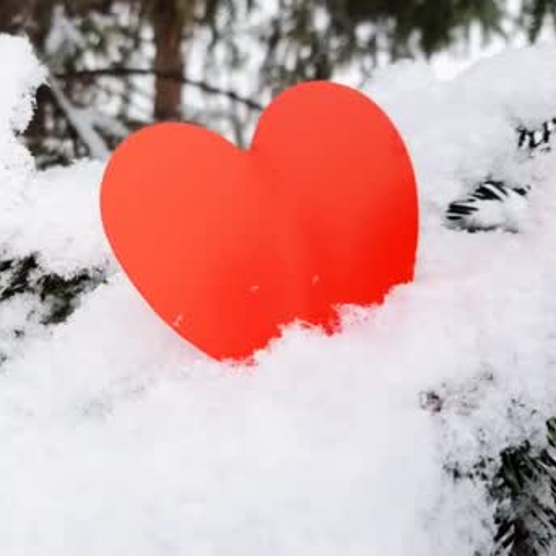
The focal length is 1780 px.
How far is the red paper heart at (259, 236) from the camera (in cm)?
42.1
